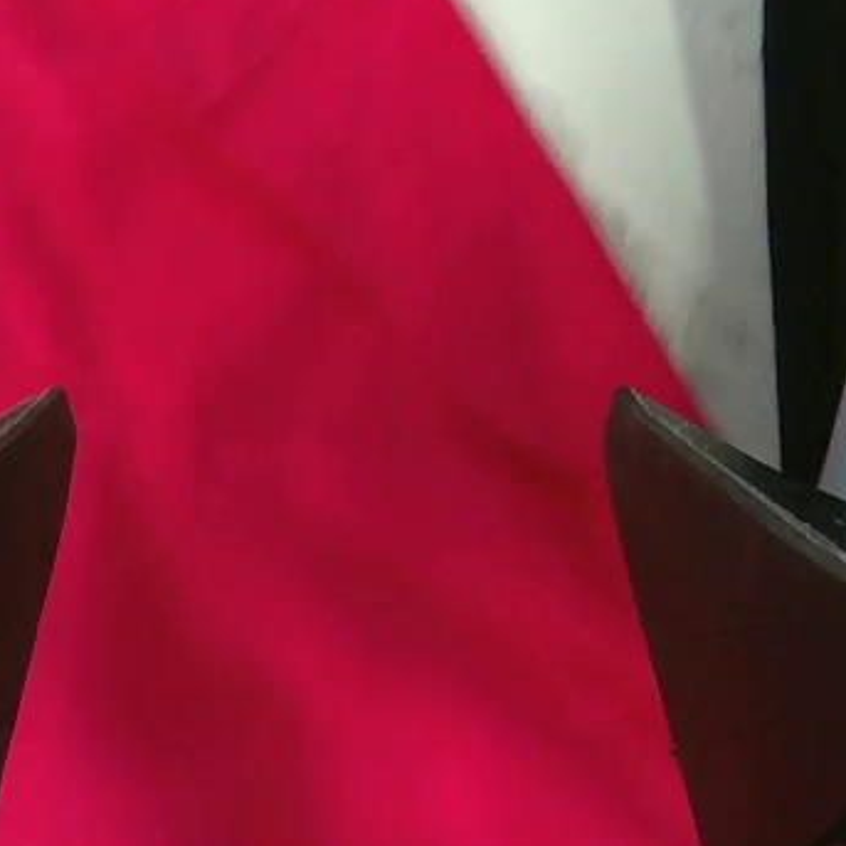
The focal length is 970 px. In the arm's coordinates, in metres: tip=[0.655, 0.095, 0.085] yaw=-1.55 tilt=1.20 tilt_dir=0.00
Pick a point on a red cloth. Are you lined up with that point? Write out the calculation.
Red cloth: pixel (250, 205)
Where the gripper would land if lowered straight down: (323, 476)
Error right in the picture ≈ -0.017 m
Error up in the picture ≈ 0.060 m
Picture right, in the arm's axes = (cos(yaw), sin(yaw)) = (cos(-1.55), sin(-1.55)) = (0.021, -1.000)
Picture up, in the arm's axes = (-sin(yaw), cos(yaw)) = (1.000, 0.021)
Move = error right * picture right + error up * picture up = -0.017 * (0.021, -1.000) + 0.060 * (1.000, 0.021) = (0.060, 0.018) m
Goal = tip + move = (0.655, 0.095) + (0.060, 0.018) = (0.715, 0.113) m
Distance to move = sqrt(0.060^2 + 0.018^2) = 0.063 m
Lined up (within 0.02 m)? 0.063 >= 0.02, so no
